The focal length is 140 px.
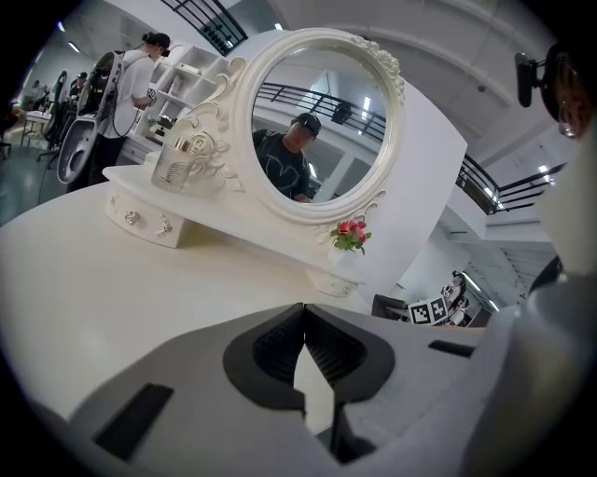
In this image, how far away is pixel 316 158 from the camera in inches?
115.99

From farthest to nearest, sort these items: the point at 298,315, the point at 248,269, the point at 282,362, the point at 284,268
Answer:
the point at 284,268
the point at 248,269
the point at 298,315
the point at 282,362

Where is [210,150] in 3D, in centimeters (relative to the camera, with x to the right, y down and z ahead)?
(-19.7, -18.7, 25.0)

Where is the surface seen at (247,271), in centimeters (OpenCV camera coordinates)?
(-12.3, 8.4, 31.1)

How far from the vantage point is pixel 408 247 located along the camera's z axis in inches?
25.59

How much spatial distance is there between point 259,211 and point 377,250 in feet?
1.75

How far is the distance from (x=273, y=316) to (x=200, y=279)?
20.1 centimetres

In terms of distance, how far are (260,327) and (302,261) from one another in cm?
27.4

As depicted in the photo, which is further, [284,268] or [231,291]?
[284,268]

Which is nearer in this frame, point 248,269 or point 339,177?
point 248,269

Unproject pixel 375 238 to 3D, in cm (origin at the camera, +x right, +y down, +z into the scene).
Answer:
(32.2, 1.4, 56.4)

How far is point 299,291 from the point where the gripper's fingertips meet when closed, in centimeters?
27.5

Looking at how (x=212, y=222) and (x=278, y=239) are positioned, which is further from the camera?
(x=278, y=239)

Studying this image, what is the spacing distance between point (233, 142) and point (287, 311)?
0.34 metres

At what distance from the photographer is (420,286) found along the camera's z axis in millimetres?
2671

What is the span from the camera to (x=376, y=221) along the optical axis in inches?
20.68

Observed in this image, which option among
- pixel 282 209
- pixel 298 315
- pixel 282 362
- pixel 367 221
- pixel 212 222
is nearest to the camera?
pixel 282 362

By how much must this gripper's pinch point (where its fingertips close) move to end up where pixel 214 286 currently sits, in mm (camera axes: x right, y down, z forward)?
(-158, 35, 105)

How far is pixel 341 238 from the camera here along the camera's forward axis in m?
0.39

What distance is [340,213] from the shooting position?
445 millimetres

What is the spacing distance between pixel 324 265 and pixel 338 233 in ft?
0.34

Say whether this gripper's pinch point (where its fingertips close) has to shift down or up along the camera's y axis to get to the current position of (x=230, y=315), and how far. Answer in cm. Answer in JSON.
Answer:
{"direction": "down", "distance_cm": 7.0}

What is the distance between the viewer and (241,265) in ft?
1.03

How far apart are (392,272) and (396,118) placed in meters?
0.73

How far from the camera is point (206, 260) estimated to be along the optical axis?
25.6 cm

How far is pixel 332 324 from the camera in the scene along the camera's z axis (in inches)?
2.72

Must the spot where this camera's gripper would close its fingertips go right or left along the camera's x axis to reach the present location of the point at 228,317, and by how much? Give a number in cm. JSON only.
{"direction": "left", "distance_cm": 11.7}
